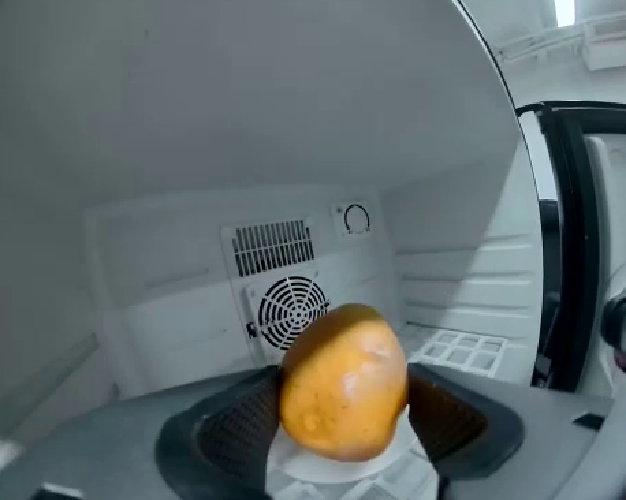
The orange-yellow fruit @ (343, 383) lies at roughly 7 cm from the camera.
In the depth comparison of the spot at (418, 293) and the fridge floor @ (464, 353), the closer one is the fridge floor @ (464, 353).
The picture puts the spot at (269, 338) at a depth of 20 cm.
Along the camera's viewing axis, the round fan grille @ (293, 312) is 21 cm out.
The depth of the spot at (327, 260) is 25 cm.
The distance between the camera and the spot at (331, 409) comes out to 7 cm.
